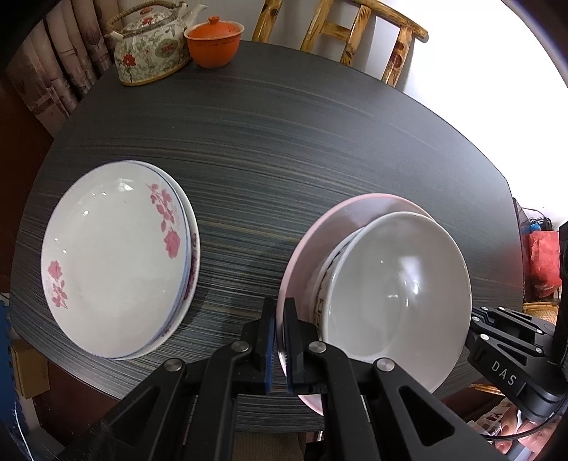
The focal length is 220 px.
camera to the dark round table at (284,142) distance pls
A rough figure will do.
9 inches

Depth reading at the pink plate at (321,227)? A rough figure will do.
5 inches

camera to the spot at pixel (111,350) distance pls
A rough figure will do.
5 inches

